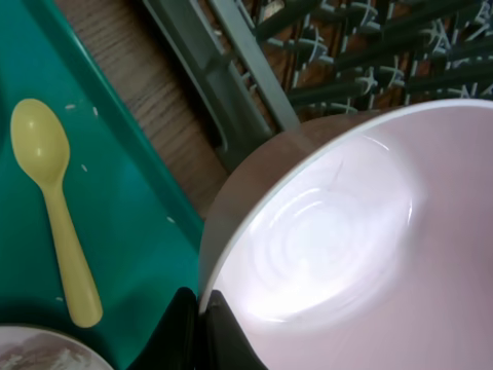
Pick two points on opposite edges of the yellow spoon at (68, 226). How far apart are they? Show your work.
True size: about 15.7 cm
Opposite edges: (24, 99), (100, 318)
Size in the image = sqrt((100 - 24)^2 + (318 - 99)^2) = 232 px
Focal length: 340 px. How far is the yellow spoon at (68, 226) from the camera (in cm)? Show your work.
Distance = focal length * true size / size in the image = 340 * 15.7 / 232 = 23.0 cm
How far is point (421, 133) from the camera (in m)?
0.109
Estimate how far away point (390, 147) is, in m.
0.120
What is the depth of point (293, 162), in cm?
7.7
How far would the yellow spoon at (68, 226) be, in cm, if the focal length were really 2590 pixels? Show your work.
Distance = focal length * true size / size in the image = 2590 * 15.7 / 232 = 175.3 cm
